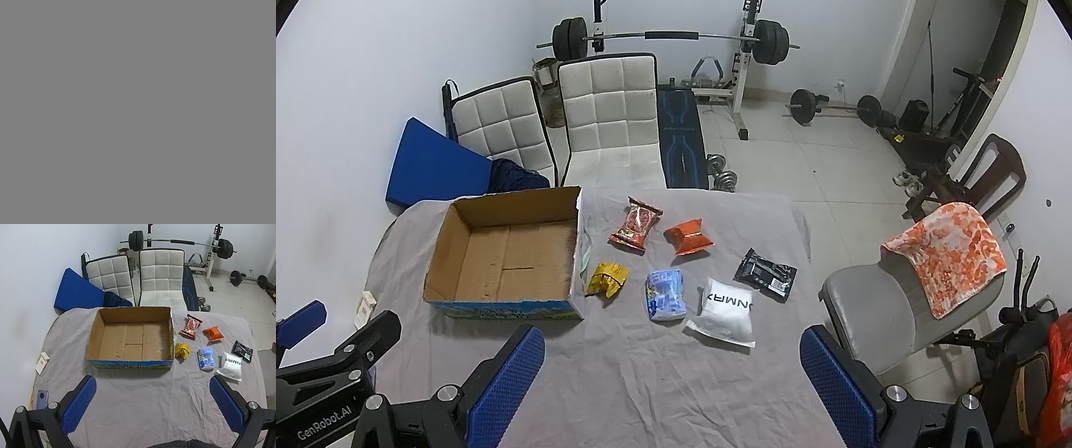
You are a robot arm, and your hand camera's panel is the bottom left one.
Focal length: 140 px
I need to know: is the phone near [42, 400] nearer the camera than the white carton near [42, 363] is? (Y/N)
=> Y
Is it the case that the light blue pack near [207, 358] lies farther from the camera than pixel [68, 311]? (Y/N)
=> N
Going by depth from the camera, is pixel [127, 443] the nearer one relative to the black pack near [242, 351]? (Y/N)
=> Y
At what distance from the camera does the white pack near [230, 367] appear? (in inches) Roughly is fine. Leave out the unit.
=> 18
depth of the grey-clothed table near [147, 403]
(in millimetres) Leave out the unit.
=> 472
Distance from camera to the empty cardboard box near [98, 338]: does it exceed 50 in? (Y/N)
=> N
